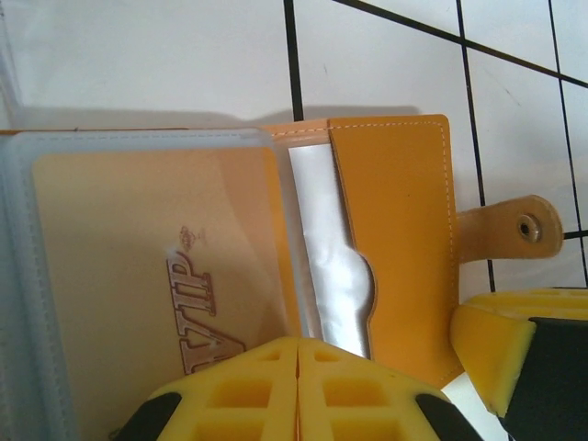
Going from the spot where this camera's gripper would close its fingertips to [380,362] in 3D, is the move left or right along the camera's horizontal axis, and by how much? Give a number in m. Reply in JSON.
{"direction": "right", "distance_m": 0.027}

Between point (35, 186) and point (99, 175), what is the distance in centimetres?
1.1

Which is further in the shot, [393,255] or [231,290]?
[393,255]

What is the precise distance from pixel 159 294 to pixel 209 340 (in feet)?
0.05

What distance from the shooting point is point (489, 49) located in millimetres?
186

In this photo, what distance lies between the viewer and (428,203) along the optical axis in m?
0.13

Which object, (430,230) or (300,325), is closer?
(300,325)

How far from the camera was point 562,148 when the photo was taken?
219 millimetres

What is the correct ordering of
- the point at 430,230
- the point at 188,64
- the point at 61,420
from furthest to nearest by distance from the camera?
1. the point at 430,230
2. the point at 188,64
3. the point at 61,420

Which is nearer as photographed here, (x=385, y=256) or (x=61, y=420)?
(x=61, y=420)

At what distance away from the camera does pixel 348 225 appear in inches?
4.44

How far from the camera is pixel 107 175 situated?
76 mm

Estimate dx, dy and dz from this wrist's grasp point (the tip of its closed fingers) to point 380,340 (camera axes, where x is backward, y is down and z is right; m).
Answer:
(-0.024, 0.004, 0.027)

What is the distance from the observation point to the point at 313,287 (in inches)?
4.27

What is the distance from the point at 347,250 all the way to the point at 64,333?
0.08m

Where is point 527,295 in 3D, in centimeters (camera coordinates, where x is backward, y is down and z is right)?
(-14.2, 2.9, 9.3)

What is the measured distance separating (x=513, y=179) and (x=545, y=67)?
8.7cm

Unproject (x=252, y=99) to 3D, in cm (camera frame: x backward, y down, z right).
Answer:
(-11.2, -3.8, -1.2)

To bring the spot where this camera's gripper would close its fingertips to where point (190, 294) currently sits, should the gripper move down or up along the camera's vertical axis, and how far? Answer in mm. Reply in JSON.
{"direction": "up", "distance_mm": 18}

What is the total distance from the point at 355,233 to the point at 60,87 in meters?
0.09

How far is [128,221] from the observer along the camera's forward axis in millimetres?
77

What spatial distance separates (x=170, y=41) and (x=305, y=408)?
98 mm

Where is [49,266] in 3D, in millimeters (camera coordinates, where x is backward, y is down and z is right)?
(-69, 9, -47)

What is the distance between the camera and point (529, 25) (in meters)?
0.21

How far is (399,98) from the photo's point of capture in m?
0.15

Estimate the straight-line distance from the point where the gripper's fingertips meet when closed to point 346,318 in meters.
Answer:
0.03

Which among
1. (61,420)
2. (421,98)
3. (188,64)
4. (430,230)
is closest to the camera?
(61,420)
